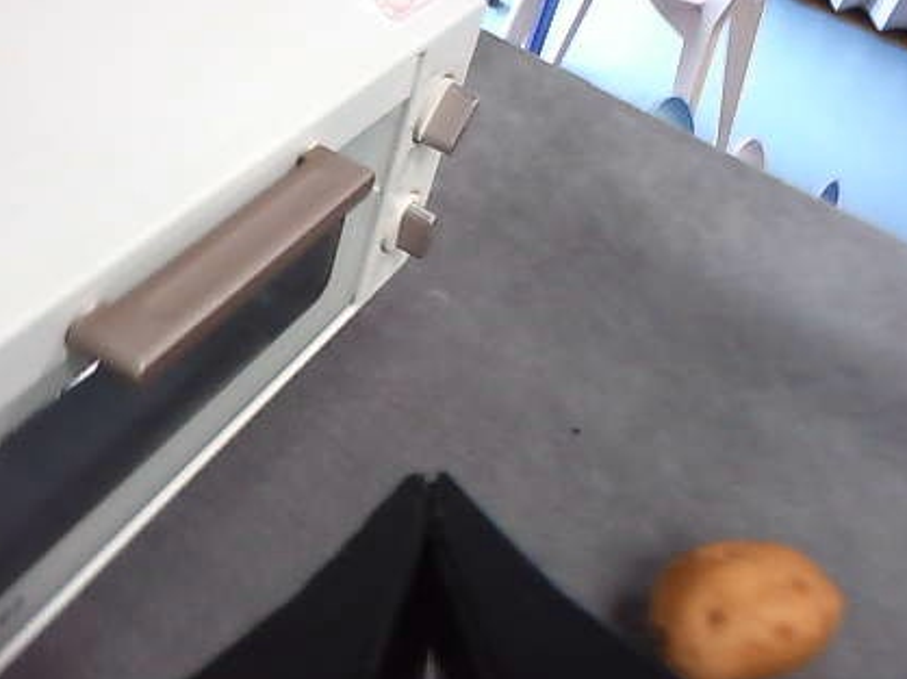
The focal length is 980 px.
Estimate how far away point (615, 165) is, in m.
0.776
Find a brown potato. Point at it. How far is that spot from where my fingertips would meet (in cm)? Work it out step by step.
Where the fingertips would meet: at (434, 546), depth: about 12.3 cm
Brown potato: at (745, 610), depth: about 44.5 cm
Ahead = object depth - fingertip depth = 44.5 - 12.3 = 32.2 cm
Right of the fingertips: about 14.2 cm
Down from the fingertips: about 10.6 cm
Distance = sqrt(ahead^2 + right^2 + down^2) = sqrt(32.2^2 + 14.2^2 + 10.6^2) = 36.8 cm
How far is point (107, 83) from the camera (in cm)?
35.5
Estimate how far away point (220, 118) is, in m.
0.357
